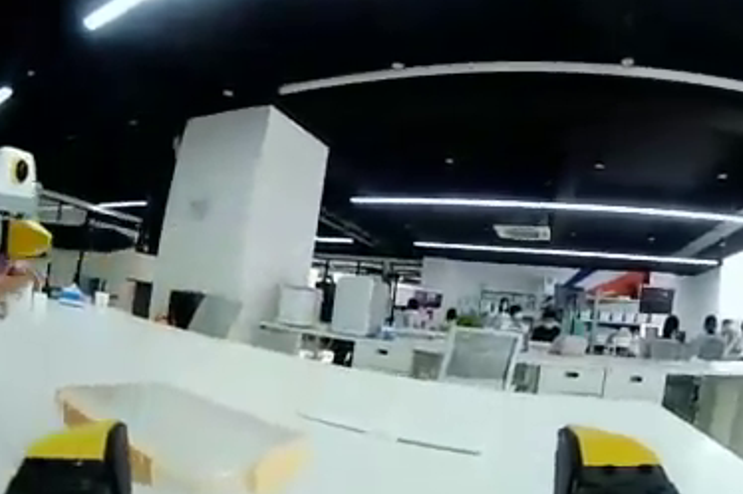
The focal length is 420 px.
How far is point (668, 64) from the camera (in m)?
2.143
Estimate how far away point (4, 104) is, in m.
3.614
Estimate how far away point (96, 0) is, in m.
2.299
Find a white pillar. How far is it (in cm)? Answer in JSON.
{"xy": [245, 199], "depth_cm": 341.5}
